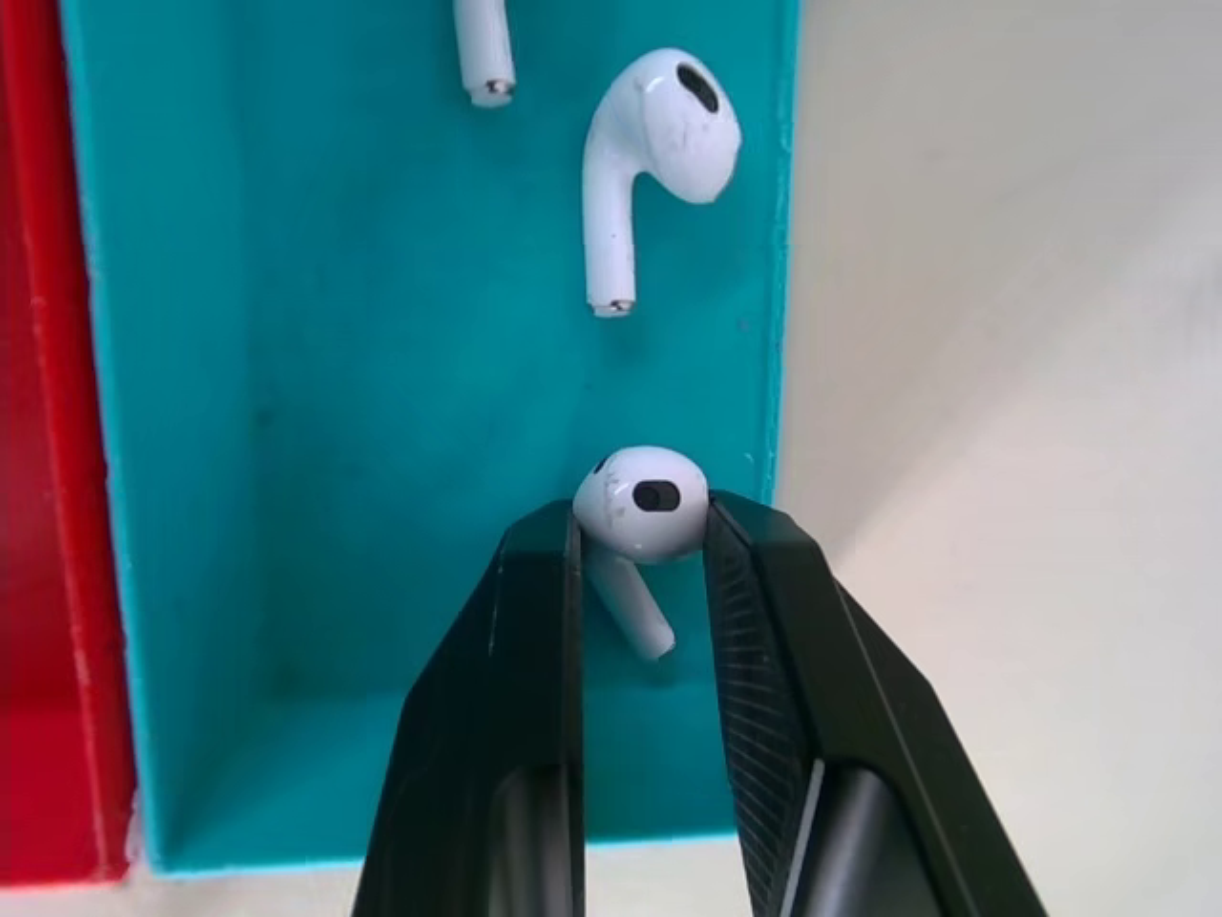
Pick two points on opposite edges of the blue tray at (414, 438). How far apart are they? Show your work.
Physical size ≈ 8.5 cm
Endpoints: (105, 438), (778, 438)
Size in pixels = 778 − 105 = 673 px
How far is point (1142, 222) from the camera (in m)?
0.12
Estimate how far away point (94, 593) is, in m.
0.08
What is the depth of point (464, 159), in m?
0.10
